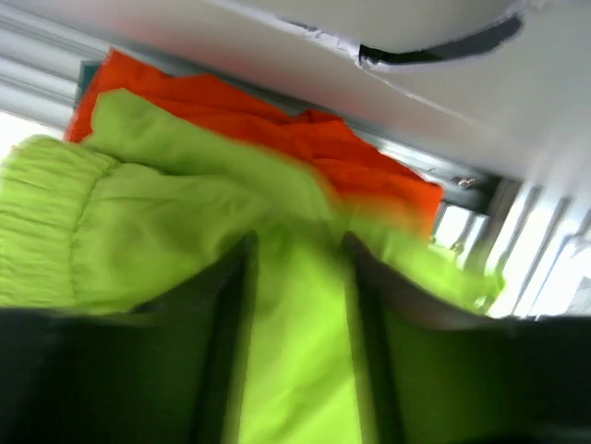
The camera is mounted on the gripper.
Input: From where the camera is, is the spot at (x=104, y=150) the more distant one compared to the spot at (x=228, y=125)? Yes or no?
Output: no
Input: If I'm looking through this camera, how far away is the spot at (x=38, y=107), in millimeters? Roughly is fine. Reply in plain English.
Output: Its depth is about 296 mm.
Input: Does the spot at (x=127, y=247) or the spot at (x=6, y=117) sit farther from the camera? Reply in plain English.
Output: It's the spot at (x=6, y=117).
